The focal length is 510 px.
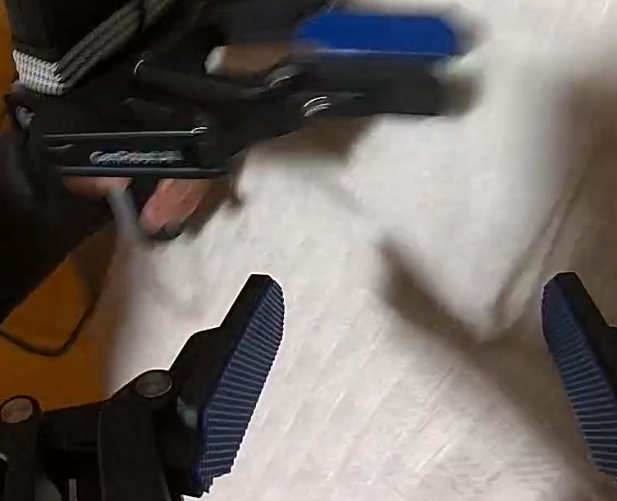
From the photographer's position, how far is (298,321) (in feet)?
0.76

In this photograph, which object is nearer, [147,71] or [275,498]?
[147,71]

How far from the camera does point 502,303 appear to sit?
0.15m

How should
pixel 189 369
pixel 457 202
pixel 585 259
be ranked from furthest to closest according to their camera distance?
pixel 457 202 > pixel 585 259 > pixel 189 369

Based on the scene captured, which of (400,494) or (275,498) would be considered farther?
(275,498)

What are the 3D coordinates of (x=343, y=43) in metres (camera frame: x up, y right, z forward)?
(0.065, 0.010, 0.151)

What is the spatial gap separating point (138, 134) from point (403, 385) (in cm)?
12.3

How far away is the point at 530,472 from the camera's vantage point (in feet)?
0.45

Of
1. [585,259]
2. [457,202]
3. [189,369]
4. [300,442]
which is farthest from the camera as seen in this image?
[300,442]

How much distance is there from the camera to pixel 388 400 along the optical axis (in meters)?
0.18

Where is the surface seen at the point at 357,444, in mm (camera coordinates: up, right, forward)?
(-78, 16, 193)

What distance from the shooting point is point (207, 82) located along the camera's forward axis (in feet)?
0.46

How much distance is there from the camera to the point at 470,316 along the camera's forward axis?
0.518 ft

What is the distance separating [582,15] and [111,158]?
0.16 metres

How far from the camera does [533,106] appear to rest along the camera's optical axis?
0.480 feet

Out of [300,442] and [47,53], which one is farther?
[300,442]

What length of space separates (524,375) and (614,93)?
0.09 metres

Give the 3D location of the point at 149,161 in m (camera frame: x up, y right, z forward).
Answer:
(0.022, -0.044, 0.133)

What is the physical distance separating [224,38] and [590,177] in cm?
14.0

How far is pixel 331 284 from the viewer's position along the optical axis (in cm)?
21.7

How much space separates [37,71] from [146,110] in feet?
0.16

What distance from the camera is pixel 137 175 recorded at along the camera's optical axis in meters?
0.14

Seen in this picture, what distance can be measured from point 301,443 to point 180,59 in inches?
6.56
